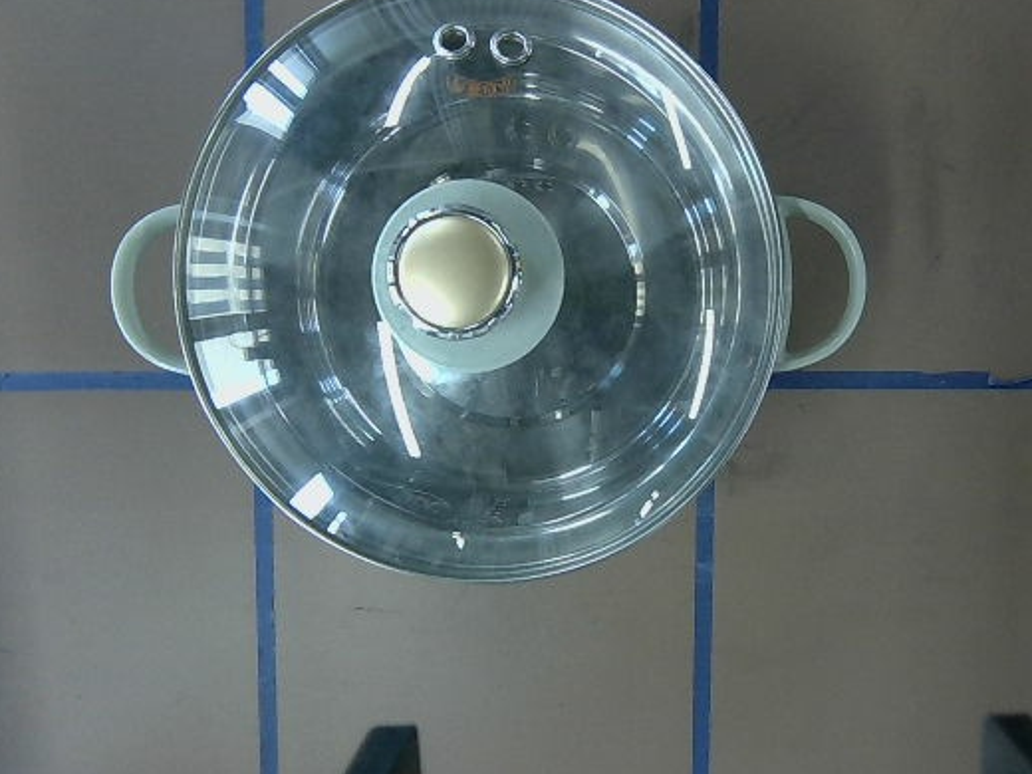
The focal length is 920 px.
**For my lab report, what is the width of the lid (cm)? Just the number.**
23.9

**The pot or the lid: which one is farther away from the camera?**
lid

